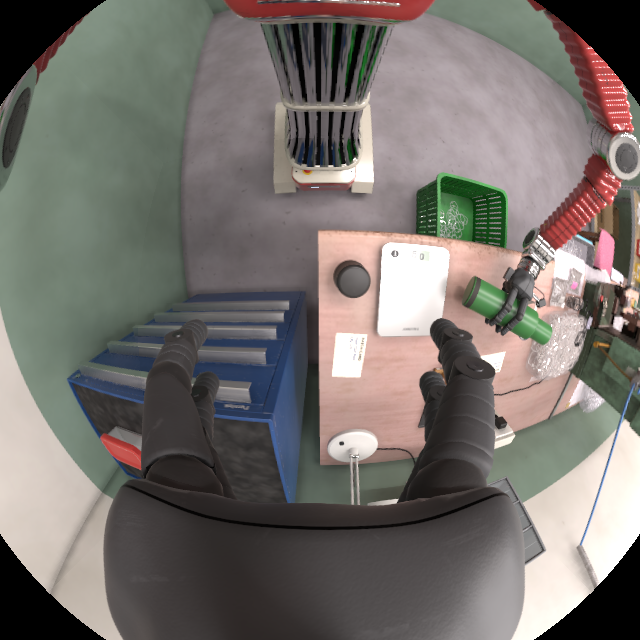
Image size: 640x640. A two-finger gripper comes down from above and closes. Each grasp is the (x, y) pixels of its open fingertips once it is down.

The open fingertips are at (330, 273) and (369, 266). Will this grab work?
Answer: Yes

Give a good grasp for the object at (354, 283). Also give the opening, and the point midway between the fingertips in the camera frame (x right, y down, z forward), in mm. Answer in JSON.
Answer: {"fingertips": [[333, 290], [368, 265]], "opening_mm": 89, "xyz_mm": [64, -86, 471]}

